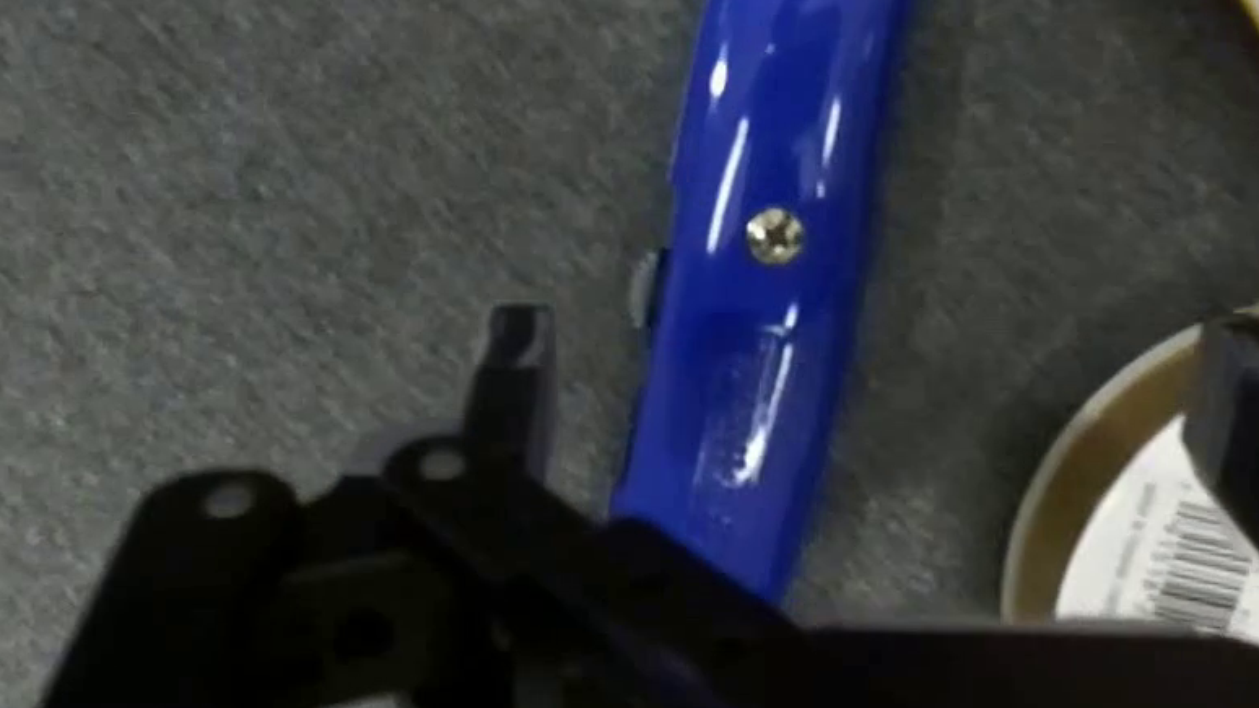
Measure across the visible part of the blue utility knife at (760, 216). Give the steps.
Real size ≈ 3.1 cm
Endpoints: (672, 199), (870, 237)
Apparent size = sqrt((870 - 672)^2 + (237 - 199)^2) = 202 px
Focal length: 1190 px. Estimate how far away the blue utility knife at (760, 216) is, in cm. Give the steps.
Distance = focal length * real size / apparent size = 1190 * 3.1 / 202 = 18.3 cm
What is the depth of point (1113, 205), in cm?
19.2
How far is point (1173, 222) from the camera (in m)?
0.19
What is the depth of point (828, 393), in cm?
18.8
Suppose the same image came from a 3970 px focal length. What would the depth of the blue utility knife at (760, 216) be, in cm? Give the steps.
Distance = focal length * real size / apparent size = 3970 * 3.1 / 202 = 60.9 cm
